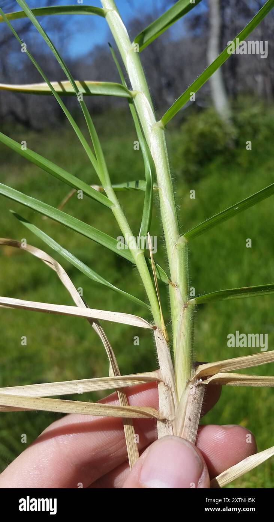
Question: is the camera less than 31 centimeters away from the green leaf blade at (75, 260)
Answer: Yes

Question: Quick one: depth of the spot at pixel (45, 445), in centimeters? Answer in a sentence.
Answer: Looking through the camera, the spot at pixel (45, 445) is about 16.0 centimeters away.

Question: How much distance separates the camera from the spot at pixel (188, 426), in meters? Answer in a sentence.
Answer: From where the picture was taken, the spot at pixel (188, 426) is about 0.132 meters away.

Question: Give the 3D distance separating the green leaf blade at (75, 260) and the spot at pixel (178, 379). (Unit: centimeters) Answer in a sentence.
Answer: Taking depth into account, the green leaf blade at (75, 260) and the spot at pixel (178, 379) are 4.0 centimeters apart.

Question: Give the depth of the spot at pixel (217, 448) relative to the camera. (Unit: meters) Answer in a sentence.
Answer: The distance between the lens and the spot at pixel (217, 448) is 0.166 meters.

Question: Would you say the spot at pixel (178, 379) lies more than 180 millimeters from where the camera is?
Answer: No

